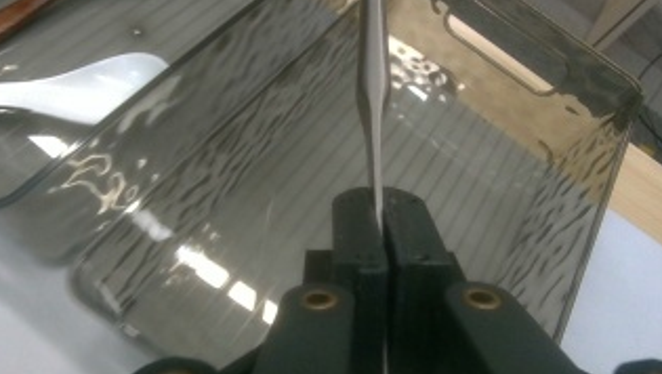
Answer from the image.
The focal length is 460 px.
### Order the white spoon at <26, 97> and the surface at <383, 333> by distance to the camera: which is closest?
the surface at <383, 333>

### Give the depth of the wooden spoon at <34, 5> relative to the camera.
approx. 25.3 centimeters

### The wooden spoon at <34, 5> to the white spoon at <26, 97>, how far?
approx. 6.5 centimeters

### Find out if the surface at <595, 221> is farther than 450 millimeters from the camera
nope

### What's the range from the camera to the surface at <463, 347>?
approx. 6.3 centimeters

